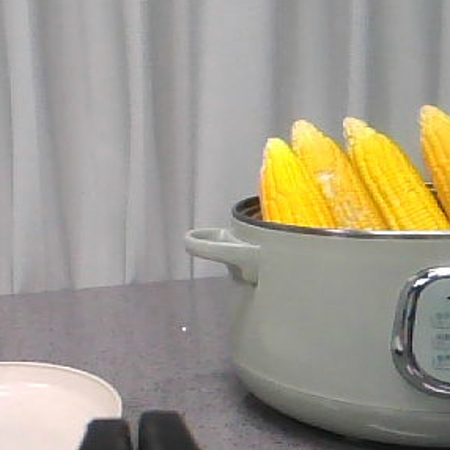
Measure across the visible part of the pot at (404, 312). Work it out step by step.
Physical size ≈ 11.9 cm
Edge pixels: (401, 231), (409, 443)
Size in pixels = √((409 - 401)² + (443 - 231)²) = 212 px
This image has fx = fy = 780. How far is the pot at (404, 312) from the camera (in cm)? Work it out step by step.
Distance = focal length · physical size / size in pixels = 780 · 11.9 / 212 = 43.8 cm
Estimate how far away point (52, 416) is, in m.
0.511
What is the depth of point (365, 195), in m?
0.574
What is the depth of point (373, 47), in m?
0.916
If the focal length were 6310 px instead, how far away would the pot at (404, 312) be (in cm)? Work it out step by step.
Distance = focal length · physical size / size in pixels = 6310 · 11.9 / 212 = 354.2 cm
